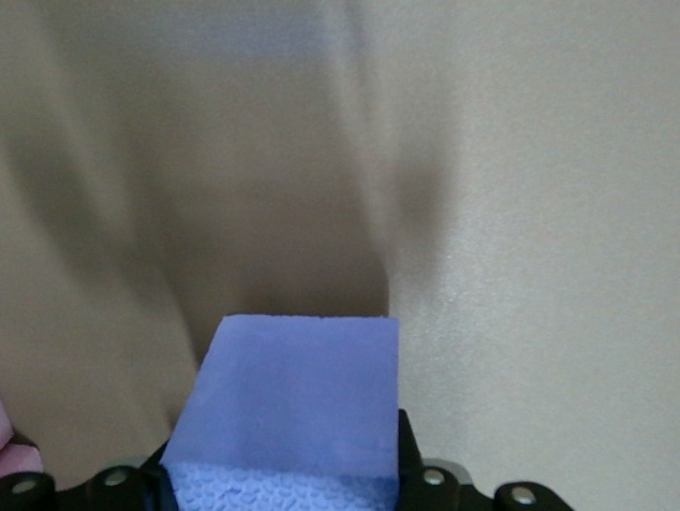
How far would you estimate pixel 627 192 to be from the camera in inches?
6.01

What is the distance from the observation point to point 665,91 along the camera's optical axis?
0.460 ft

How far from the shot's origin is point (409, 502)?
102 mm

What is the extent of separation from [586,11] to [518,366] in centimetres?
11.8

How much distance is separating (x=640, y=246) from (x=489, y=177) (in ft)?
0.187

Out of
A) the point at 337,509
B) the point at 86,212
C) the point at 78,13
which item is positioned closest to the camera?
the point at 337,509

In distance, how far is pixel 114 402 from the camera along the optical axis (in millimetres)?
197

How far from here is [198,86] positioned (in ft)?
0.475

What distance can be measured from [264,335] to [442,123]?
0.281 feet

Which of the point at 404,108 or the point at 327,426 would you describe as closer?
the point at 327,426

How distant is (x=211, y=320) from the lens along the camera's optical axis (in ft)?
0.585

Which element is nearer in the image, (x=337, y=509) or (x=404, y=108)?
(x=337, y=509)

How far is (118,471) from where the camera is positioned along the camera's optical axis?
112 millimetres

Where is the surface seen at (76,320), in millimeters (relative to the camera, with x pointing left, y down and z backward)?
(101, 25, -181)

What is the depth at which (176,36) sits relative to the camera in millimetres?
139

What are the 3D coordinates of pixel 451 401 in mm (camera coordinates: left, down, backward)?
(-44, 57, -189)

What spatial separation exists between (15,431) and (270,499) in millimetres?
157

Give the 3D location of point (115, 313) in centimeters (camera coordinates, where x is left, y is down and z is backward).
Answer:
(8.5, 2.2, -17.9)

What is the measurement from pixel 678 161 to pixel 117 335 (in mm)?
202

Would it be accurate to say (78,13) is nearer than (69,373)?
Yes

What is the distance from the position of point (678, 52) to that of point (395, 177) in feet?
0.279

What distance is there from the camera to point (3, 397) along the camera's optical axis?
198mm

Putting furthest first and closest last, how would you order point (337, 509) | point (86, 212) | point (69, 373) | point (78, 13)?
point (69, 373), point (86, 212), point (78, 13), point (337, 509)
